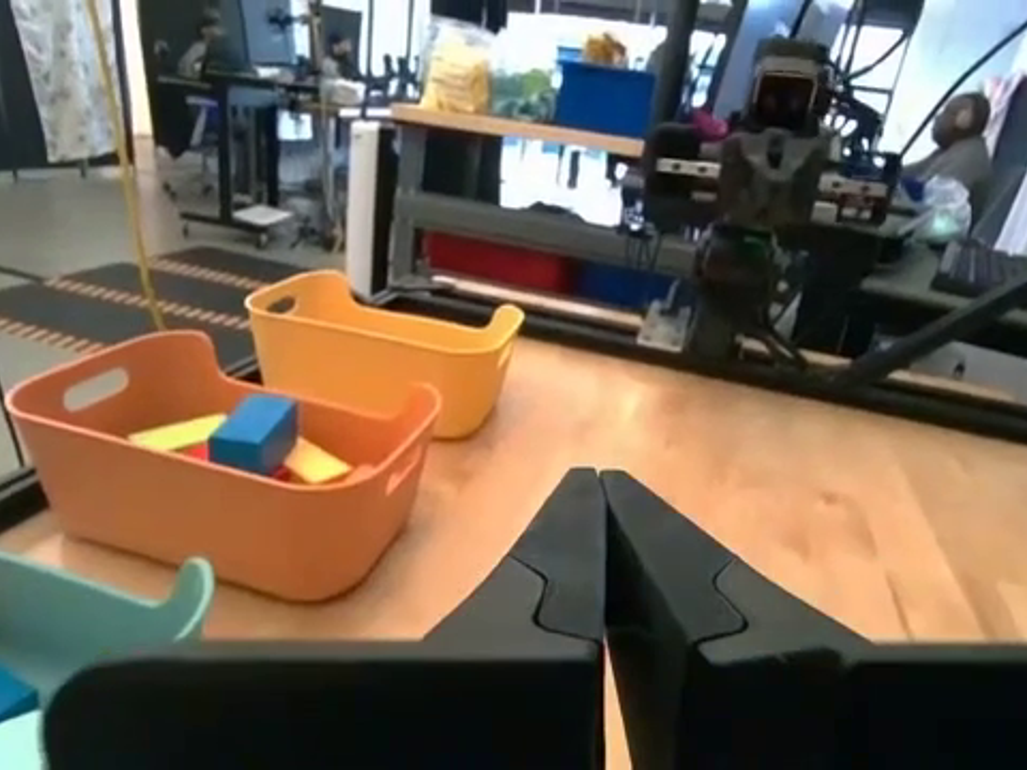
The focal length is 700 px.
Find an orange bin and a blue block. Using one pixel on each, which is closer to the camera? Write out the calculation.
Orange bin: at (343, 351), depth ≈ 50.9 cm
Blue block: at (253, 441), depth ≈ 37.3 cm
Comparison: 37.3 < 50.9
Answer: blue block
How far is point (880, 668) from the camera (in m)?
0.035
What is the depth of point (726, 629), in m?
0.060
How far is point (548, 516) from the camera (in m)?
0.088
